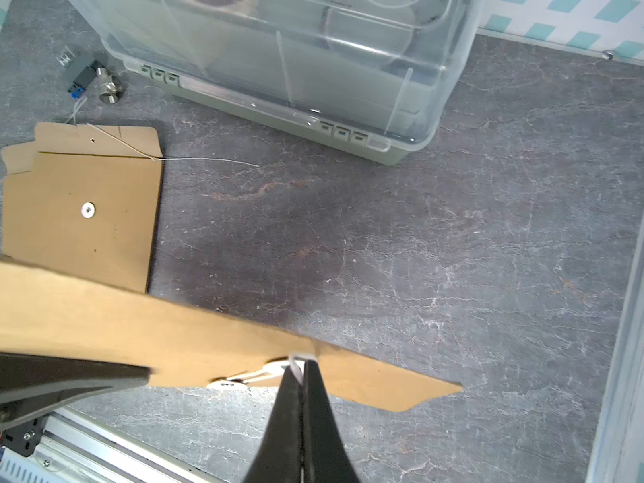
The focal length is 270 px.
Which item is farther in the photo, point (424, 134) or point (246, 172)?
point (246, 172)

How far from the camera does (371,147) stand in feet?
1.016

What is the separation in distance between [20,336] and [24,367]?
0.027m

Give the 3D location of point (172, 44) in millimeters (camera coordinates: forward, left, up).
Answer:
(278, 165, 201)

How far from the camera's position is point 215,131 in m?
0.430

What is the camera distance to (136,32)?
27.7cm

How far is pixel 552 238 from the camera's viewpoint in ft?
1.325

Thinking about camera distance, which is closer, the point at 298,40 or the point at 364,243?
the point at 298,40

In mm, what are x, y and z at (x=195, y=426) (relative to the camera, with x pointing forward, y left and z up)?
(401, 193, -260)

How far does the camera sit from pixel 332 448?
66mm

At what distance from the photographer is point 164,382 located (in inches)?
6.53

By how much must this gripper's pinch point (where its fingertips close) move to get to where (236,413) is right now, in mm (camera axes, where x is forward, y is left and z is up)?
(305, 122, -191)

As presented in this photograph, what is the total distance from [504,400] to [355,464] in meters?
0.220

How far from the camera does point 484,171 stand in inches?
16.24

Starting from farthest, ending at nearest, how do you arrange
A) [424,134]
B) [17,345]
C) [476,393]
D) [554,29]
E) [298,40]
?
1. [554,29]
2. [476,393]
3. [424,134]
4. [298,40]
5. [17,345]

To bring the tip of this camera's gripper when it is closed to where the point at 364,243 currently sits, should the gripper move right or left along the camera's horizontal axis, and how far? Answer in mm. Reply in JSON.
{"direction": "right", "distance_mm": 69}

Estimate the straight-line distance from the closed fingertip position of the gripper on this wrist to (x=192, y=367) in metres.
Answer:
0.073

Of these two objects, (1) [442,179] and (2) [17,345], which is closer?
(2) [17,345]

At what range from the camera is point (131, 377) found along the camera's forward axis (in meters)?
0.132

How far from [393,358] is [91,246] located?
504 millimetres

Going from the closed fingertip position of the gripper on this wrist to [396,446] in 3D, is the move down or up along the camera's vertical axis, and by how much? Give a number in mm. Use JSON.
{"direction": "down", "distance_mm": 218}

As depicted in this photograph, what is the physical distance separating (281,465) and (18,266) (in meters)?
0.076

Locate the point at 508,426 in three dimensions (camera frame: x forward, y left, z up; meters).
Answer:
(0.391, -0.249, -0.230)

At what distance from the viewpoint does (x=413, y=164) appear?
41.7cm

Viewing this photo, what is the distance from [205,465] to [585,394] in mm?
533

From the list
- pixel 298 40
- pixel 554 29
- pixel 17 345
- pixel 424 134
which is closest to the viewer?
pixel 17 345

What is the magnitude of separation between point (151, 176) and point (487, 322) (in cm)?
54.8
